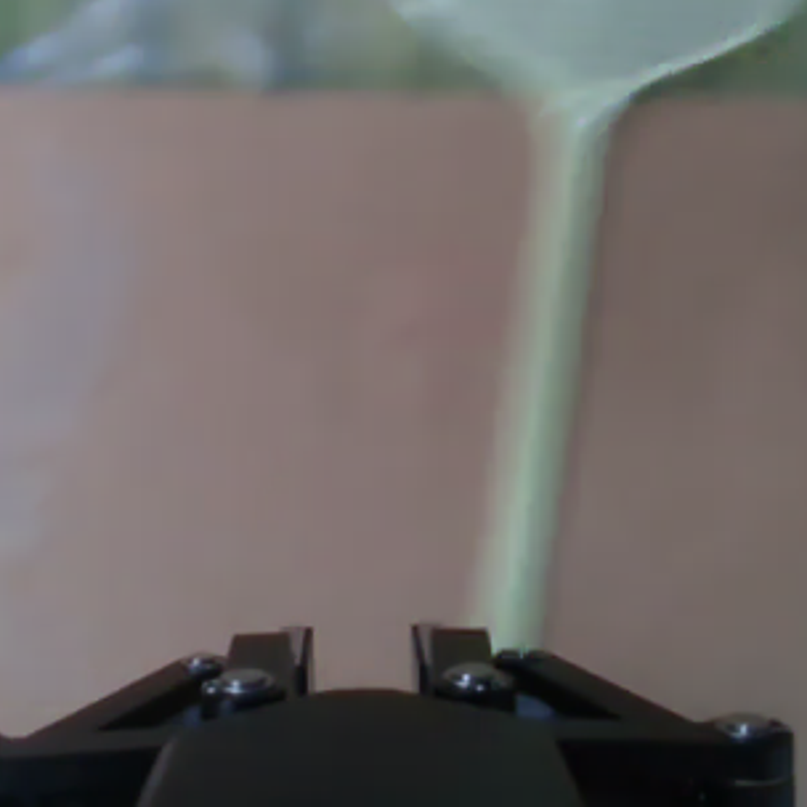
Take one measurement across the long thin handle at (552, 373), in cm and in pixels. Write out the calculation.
Actual size: about 1.7 cm
Edges: (509, 367), (577, 377)
Size in the image = sqrt((577 - 509)^2 + (377 - 367)^2) = 69 px
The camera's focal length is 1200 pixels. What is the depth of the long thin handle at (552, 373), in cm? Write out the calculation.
Depth = focal length * actual size / size in the image = 1200 * 1.7 / 69 = 29.6 cm
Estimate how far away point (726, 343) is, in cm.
30.1
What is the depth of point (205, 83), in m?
0.299
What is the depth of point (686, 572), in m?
0.305
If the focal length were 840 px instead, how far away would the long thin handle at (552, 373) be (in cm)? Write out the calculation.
Depth = focal length * actual size / size in the image = 840 * 1.7 / 69 = 20.7 cm
